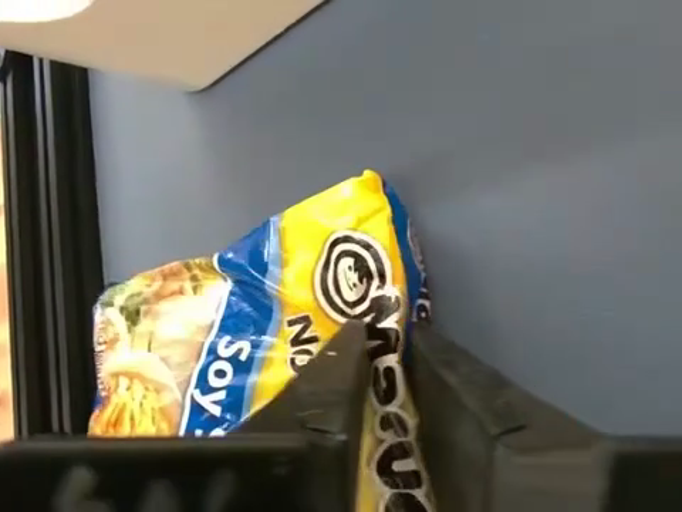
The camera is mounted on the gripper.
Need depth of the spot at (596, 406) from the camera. 3.8 inches
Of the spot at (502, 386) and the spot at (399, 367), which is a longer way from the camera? the spot at (399, 367)
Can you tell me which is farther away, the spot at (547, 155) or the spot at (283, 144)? the spot at (283, 144)
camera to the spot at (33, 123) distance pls 10.1 inches
